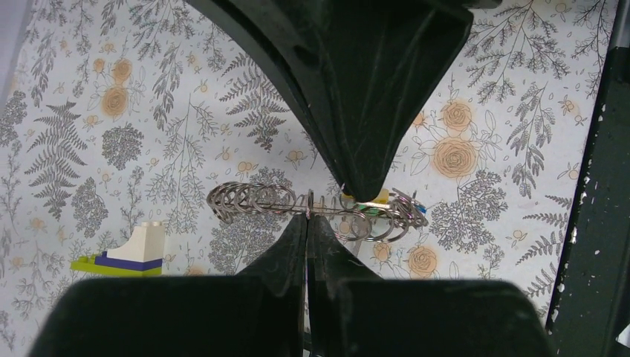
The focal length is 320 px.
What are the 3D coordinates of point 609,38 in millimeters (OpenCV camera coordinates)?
(269, -132, 291)

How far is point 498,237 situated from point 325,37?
0.950 feet

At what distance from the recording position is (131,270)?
0.344m

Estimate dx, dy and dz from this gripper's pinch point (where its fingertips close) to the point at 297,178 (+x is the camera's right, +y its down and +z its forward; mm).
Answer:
(-18, -23, 196)

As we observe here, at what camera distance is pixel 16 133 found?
0.438 m

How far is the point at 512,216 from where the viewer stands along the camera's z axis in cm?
29.7

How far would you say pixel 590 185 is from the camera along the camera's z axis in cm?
28.4

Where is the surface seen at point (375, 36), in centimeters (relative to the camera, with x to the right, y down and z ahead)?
(1.9, -4.6, 10.1)

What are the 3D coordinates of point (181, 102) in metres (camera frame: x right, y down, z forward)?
(-0.163, -0.096, 0.384)

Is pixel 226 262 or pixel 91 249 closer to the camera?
pixel 226 262

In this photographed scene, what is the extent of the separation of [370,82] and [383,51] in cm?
1.0

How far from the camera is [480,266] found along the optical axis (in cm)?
29.9

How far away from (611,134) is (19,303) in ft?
2.279

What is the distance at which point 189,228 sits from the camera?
0.369 meters

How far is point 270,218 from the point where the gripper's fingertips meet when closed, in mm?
206

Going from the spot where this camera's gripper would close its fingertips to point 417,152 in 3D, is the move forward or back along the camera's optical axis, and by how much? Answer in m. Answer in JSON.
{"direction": "forward", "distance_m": 0.171}

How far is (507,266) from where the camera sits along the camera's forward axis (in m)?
0.294

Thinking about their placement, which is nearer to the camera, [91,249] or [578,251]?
[578,251]

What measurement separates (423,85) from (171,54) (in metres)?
0.371

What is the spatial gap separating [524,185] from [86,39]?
0.555m

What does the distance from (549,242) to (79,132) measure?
55.3 centimetres

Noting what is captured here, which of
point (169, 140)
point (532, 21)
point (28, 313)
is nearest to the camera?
point (532, 21)

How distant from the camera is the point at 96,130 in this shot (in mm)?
408

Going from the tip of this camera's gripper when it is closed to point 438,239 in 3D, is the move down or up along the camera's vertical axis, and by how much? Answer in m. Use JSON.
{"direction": "down", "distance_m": 0.037}

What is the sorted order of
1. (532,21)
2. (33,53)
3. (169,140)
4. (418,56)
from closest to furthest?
1. (418,56)
2. (532,21)
3. (169,140)
4. (33,53)

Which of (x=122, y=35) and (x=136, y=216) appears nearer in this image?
(x=136, y=216)

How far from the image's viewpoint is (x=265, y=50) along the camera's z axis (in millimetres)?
93
